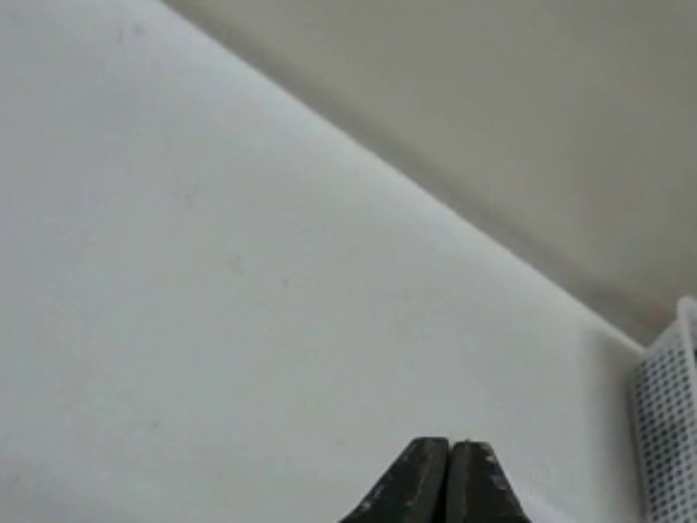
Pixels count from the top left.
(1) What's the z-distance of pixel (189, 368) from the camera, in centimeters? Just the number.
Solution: 62.0
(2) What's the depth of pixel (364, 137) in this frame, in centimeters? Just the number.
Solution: 87.7
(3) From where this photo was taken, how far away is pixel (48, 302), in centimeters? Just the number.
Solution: 57.9
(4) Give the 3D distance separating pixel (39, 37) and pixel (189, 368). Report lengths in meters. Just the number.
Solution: 0.253
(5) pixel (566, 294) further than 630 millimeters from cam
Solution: Yes
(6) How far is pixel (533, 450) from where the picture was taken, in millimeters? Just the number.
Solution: 819
